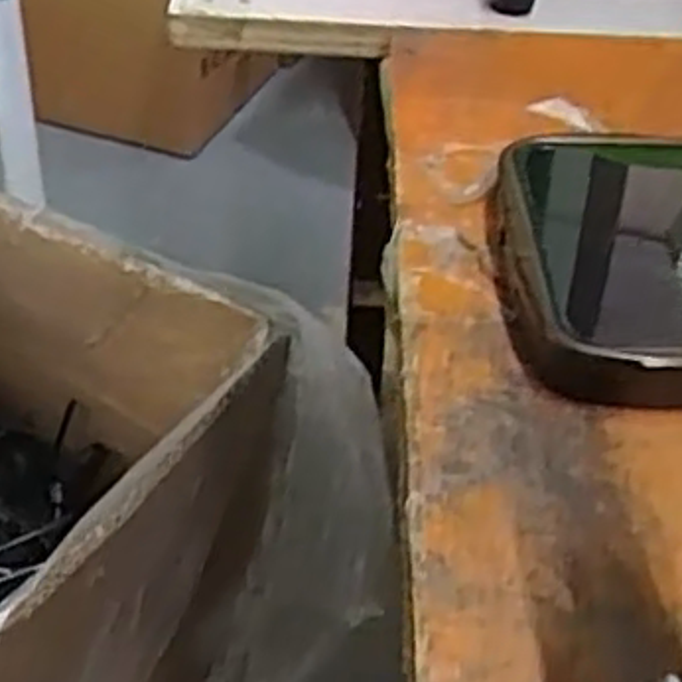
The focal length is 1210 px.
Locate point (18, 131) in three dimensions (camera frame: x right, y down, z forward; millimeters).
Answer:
(-326, -212, 1221)

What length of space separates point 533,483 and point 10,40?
3.282 ft

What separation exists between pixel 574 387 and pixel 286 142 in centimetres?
140.5

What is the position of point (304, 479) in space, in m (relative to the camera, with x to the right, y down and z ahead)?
(-0.019, 0.072, 0.636)

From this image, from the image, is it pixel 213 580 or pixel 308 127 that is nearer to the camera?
pixel 213 580

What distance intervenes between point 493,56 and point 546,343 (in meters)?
0.128

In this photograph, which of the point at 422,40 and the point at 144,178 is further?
the point at 144,178

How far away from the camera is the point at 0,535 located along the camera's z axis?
831 mm

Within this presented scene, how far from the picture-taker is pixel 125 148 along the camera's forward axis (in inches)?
61.80

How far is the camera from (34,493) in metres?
0.838

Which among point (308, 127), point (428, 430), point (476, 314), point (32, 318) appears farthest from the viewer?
point (308, 127)

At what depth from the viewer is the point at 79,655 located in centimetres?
53.9

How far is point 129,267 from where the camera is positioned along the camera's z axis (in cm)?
68.8

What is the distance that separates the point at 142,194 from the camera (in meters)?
1.589

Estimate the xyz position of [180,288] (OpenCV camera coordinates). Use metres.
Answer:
(-0.090, -0.029, 0.677)

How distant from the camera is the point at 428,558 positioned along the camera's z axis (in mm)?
201

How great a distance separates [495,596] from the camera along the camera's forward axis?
19.6cm

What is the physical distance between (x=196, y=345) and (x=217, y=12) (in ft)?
1.202

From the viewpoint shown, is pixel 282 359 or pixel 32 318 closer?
pixel 282 359

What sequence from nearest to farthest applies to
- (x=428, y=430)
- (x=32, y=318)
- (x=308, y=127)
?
(x=428, y=430) < (x=32, y=318) < (x=308, y=127)

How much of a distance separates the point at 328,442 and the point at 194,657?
0.157 m

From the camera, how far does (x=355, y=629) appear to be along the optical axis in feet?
2.196

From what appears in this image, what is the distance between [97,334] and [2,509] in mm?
165
